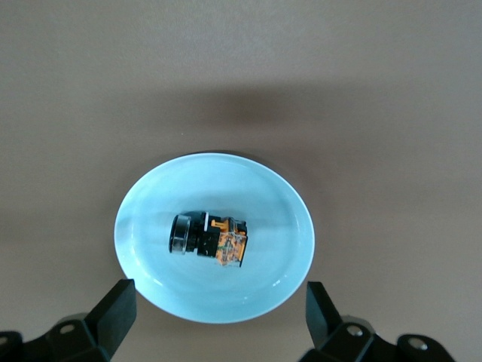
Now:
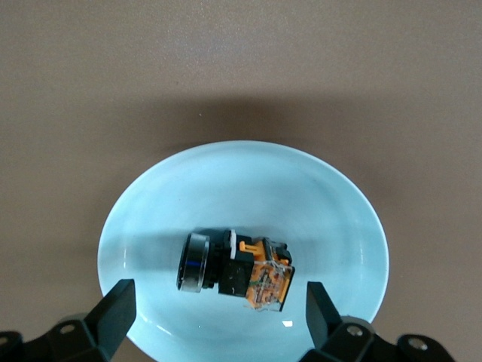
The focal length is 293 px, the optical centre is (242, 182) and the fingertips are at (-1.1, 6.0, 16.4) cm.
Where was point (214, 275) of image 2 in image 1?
[193, 242]
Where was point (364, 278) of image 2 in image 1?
[300, 244]
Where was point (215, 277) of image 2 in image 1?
[194, 244]
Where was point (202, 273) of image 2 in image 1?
[185, 241]
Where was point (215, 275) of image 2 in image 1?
[194, 242]
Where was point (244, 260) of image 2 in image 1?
[213, 232]
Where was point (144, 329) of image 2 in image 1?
[145, 281]
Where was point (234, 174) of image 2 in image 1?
[209, 173]
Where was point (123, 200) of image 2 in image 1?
[131, 192]
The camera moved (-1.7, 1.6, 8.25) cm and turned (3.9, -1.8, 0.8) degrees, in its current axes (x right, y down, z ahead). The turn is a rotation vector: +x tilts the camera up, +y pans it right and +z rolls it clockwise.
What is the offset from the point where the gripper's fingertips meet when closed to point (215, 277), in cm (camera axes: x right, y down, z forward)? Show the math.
Same point in image 1: (194, 244)
Lens distortion: small, but the shift is too small to rely on once the turn is undone
Depth by eye ≈ 17.7 cm
Right of the camera = (x − centre x) × depth ÷ focal length = (215 − 242) × 17.7 ÷ 293 = -1.6 cm
Down from the camera = (y − centre y) × depth ÷ focal length = (277 − 182) × 17.7 ÷ 293 = 5.7 cm
From the fingertips = (right, down, depth) − fingertips = (-1.6, 5.7, 17.7) − (-1.1, 6.0, 16.4) = (-0.5, -0.3, 1.3) cm
Between the fingers? maybe
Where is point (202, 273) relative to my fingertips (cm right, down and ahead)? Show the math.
Same point in image 1: (185, 241)
Lens distortion: small, but the shift is too small to rely on once the turn is undone
Depth by eye ≈ 17.5 cm
Right of the camera = (x − centre x) × depth ÷ focal length = (202 − 242) × 17.5 ÷ 293 = -2.4 cm
Down from the camera = (y − centre y) × depth ÷ focal length = (273 − 182) × 17.5 ÷ 293 = 5.4 cm
From the fingertips = (right, down, depth) − fingertips = (-2.4, 5.4, 17.5) − (-1.1, 6.0, 16.4) = (-1.3, -0.6, 1.1) cm
Between the fingers? maybe
